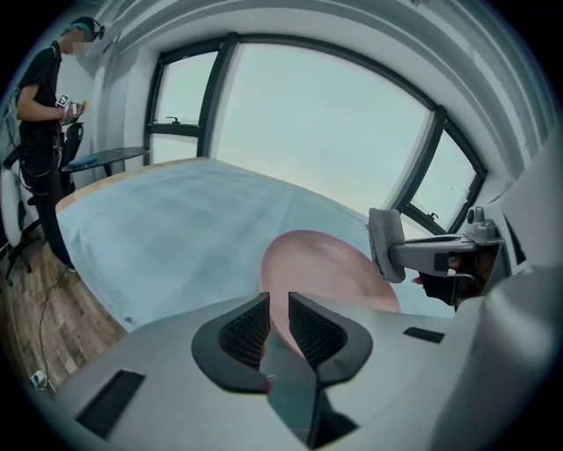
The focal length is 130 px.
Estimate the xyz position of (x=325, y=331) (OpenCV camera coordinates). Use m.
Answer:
(0.025, 0.060, 0.062)

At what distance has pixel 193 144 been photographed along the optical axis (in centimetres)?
103.2

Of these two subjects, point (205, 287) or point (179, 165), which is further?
point (179, 165)

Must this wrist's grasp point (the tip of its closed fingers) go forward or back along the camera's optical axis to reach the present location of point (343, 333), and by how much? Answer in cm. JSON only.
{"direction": "back", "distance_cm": 5.9}

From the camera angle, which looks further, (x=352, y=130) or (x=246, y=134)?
(x=246, y=134)

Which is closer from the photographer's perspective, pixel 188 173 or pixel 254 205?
pixel 254 205

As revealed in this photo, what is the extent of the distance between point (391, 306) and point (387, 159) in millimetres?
1063

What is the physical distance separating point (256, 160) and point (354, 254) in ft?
3.316

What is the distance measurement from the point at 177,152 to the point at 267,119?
105.1 centimetres

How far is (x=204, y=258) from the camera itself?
0.180 metres

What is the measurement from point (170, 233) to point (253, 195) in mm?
284

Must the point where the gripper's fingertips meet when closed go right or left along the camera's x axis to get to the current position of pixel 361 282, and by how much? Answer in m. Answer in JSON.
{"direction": "right", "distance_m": 0.159}

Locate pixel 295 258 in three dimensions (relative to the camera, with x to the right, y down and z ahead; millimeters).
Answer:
(25, 58, 237)

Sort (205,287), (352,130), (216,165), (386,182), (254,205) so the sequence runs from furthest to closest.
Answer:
(386,182), (352,130), (216,165), (254,205), (205,287)

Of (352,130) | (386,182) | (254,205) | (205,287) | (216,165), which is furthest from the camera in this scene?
(386,182)

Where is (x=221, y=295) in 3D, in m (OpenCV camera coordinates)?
(-0.075, 0.086, 0.146)

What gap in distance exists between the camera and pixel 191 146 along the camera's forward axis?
3.434ft

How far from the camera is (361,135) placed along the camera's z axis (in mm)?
745

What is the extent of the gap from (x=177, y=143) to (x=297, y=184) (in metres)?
1.342

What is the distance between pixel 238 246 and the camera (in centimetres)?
22.4

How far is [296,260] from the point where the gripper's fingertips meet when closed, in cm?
12.7

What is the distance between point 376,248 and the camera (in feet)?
0.504

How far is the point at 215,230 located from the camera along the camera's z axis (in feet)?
0.778

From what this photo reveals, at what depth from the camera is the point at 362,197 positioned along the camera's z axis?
954mm

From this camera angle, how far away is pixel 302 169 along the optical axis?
0.962 m

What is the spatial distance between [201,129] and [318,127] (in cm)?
94.8

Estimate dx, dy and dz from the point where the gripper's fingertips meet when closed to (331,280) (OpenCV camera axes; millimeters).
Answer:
(84, 47, 119)
